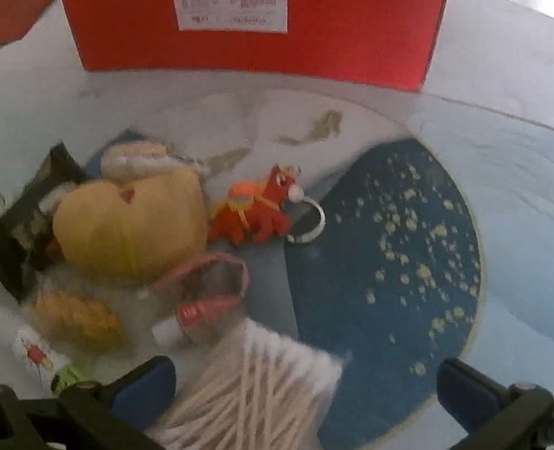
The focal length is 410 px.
The estimated depth of point (x=200, y=342) from the camera is 6.6in.
Behind point (x=378, y=320), at a greater camera distance, sits point (x=35, y=135), by 3.8in.
The camera sees the red toy keychain at (x=261, y=213) at a depth of 7.9in.
Point (x=50, y=19) lies at roughly 16.6in from the camera.
Measured in 3D, the distance from the red toy keychain at (x=261, y=213) to point (x=35, y=135) is 8.1in.
From where the picture was taken, point (x=267, y=134) is about 10.1in away.
Along the camera's viewing axis, point (x=148, y=375) is 4.1in out.
